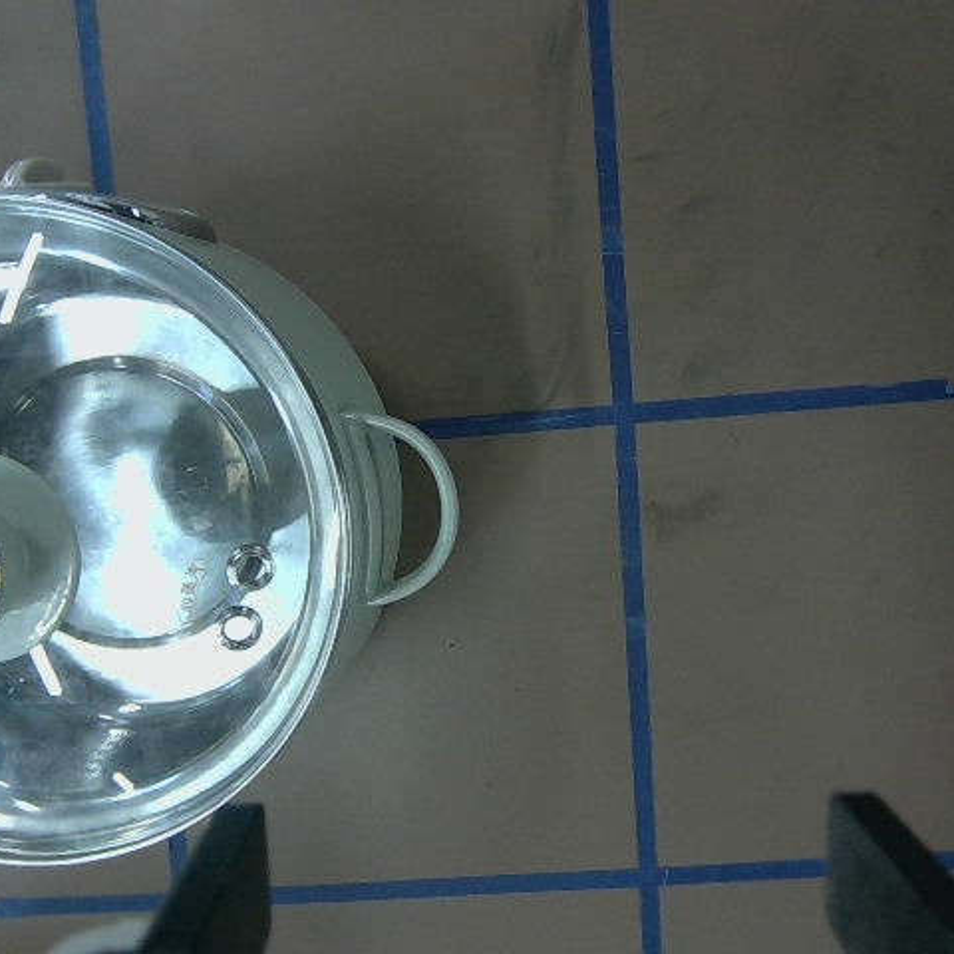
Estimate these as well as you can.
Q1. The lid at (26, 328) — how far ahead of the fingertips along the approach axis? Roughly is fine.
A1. approximately 22 centimeters

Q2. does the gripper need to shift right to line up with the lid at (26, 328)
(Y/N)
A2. N

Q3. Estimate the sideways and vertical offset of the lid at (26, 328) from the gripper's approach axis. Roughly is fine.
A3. 19 centimeters left, 10 centimeters up

